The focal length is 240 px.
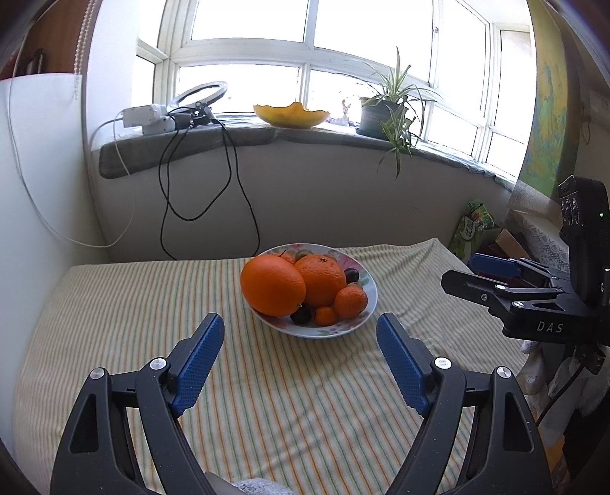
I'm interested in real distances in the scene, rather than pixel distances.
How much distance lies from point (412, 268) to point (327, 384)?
0.902 feet

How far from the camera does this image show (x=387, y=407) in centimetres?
19.2

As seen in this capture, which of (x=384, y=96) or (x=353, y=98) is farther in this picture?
(x=353, y=98)

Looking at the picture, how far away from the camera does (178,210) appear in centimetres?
48.0

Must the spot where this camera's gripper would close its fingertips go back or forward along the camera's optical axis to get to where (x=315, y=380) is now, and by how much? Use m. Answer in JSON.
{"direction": "forward", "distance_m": 0.088}

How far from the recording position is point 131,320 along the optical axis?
244 mm

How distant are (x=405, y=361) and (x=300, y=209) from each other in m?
0.52

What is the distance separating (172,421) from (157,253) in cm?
57.9

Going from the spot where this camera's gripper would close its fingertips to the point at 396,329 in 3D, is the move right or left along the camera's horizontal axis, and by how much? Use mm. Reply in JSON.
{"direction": "right", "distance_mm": 43}

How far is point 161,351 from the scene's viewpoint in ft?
0.72

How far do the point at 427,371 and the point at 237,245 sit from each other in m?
0.55

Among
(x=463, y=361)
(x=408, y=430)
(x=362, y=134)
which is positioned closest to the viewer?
(x=408, y=430)

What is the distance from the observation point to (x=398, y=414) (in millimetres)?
184

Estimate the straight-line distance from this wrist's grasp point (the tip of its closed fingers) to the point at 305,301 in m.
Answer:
0.15

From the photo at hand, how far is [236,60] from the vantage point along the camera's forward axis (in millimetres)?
833

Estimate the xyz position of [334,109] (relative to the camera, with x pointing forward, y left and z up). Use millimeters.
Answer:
(1067, -179, 768)

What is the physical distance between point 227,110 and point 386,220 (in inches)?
38.19

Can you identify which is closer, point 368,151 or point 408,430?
point 408,430

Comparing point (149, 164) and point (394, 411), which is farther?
point (149, 164)

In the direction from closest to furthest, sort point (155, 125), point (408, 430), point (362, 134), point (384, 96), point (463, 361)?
1. point (408, 430)
2. point (463, 361)
3. point (155, 125)
4. point (384, 96)
5. point (362, 134)

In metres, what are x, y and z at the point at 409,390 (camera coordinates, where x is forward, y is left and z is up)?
(0.071, -0.041, -0.052)

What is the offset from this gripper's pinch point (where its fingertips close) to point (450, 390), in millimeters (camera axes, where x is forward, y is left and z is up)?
(-75, -49, -10)

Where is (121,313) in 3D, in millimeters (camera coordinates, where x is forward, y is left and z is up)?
(248, 250, -83)

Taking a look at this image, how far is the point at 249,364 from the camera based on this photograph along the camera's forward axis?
0.754 ft

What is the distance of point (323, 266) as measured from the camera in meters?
0.28

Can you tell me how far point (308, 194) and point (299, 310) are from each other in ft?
1.15

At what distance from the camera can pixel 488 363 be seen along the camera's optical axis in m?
0.23
